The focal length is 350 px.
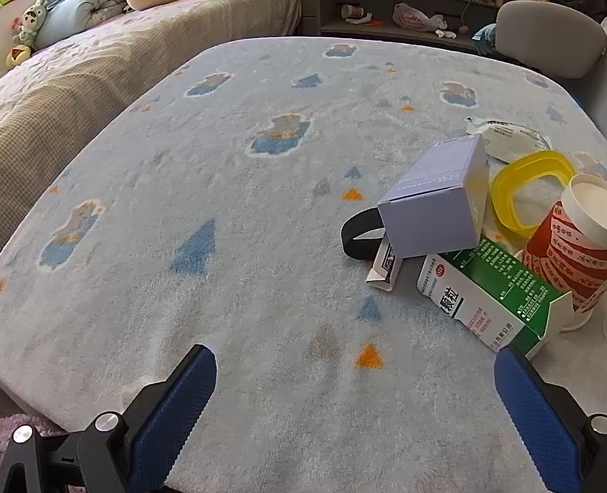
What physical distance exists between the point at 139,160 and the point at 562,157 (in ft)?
1.292

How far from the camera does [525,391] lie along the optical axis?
0.253ft

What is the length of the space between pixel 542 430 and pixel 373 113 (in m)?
0.350

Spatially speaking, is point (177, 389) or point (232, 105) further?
point (232, 105)

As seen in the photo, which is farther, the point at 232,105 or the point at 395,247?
the point at 232,105

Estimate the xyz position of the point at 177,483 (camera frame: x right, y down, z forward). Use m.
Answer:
(-0.069, 0.117, 0.137)

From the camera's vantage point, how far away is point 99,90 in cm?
51.3

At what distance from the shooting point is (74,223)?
278mm

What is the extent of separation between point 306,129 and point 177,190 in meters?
0.141

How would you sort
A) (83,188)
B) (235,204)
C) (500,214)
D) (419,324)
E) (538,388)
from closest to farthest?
(538,388), (419,324), (500,214), (235,204), (83,188)

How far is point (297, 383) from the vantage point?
17.0 centimetres

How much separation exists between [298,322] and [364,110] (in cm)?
26.2

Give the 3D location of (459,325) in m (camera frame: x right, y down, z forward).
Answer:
(0.090, 0.046, 0.183)

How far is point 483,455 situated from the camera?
131 millimetres

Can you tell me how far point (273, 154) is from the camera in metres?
0.310

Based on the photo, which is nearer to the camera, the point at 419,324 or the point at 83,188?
the point at 419,324

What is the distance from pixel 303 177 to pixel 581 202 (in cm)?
20.8

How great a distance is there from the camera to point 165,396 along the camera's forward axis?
0.272 ft

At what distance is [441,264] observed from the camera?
175mm

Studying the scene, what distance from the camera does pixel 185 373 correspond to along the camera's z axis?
3.72 inches

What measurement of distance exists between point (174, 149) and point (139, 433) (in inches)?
12.62

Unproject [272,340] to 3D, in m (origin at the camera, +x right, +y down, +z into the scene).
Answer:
(-0.018, 0.052, 0.189)

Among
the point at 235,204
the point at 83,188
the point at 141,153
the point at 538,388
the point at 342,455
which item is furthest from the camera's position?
the point at 141,153
